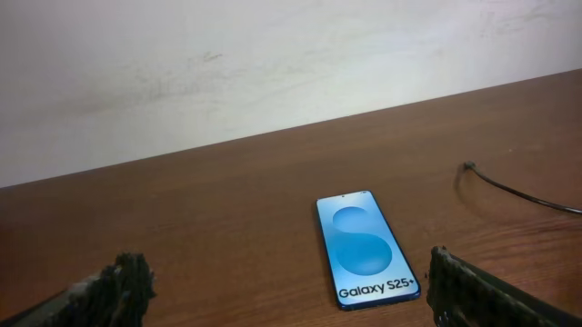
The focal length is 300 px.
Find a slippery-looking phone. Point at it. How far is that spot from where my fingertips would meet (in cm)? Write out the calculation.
Where the fingertips would meet: pixel (289, 268), depth ≈ 9.5 cm
Slippery-looking phone: pixel (375, 278), depth ≈ 27.9 cm
Forward = object depth - fingertip depth = 27.9 - 9.5 = 18.4 cm
Right of the fingertips ≈ 7.9 cm
Down from the fingertips ≈ 7.5 cm
Distance = √(forward² + right² + down²) = √(18.4² + 7.9² + 7.5²) = 21.4 cm
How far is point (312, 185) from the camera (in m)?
0.439
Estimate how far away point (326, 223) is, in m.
0.353
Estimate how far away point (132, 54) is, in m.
0.525
